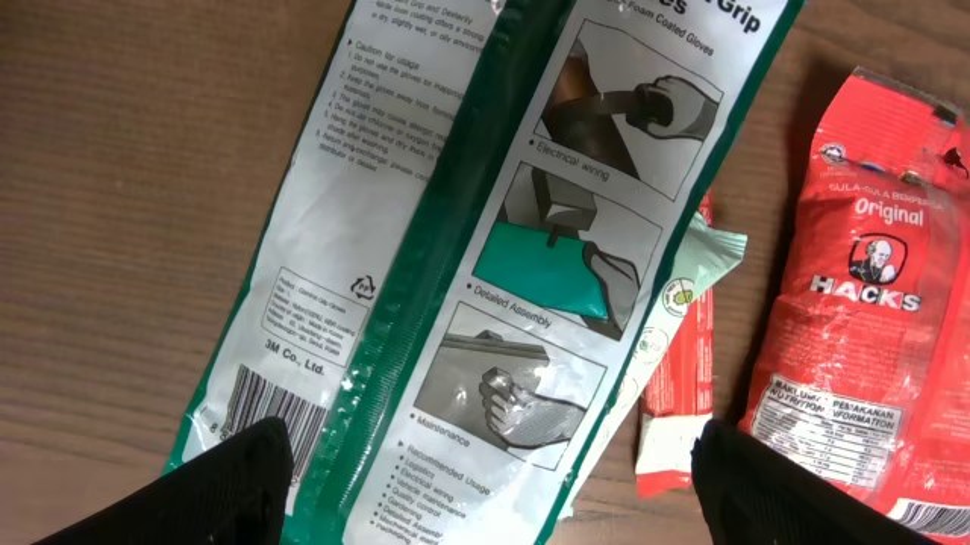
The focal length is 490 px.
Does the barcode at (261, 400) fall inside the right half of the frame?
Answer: No
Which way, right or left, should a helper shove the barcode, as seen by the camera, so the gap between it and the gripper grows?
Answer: Left
